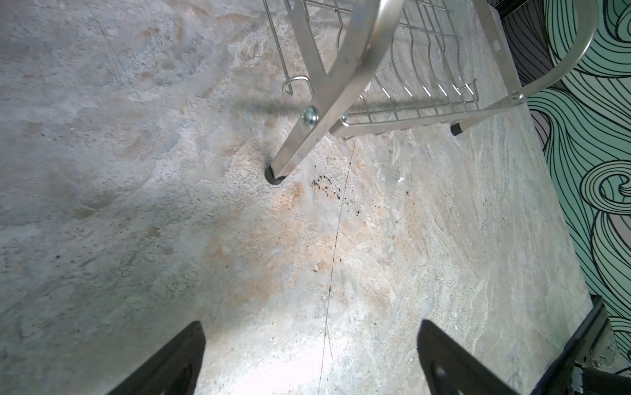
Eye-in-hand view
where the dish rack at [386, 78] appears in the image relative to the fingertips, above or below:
above
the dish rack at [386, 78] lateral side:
right
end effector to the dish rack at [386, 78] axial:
25.8 cm
